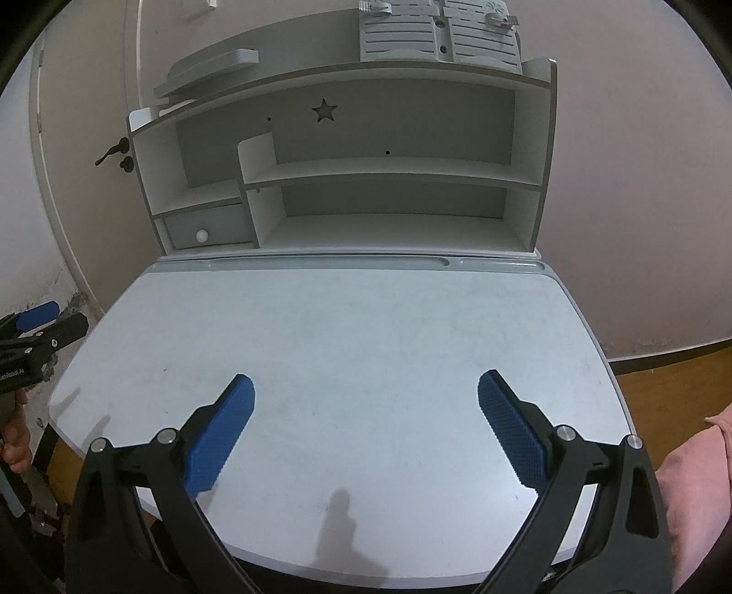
### ok so pixel (440, 87) and pixel (287, 143), which one is further away from the camera in this shot
pixel (287, 143)

### how far apart pixel (475, 382) and pixel (137, 295)
0.565 meters

### how far away is pixel (397, 293) from pixel (340, 344)
0.108 meters

### Let me know the depth of pixel (475, 382).
0.249 meters

### Which of pixel (137, 295) and pixel (325, 74) is the camera farther from?
pixel (137, 295)

### At what distance from the camera does pixel (397, 293) appear?
0.363 meters

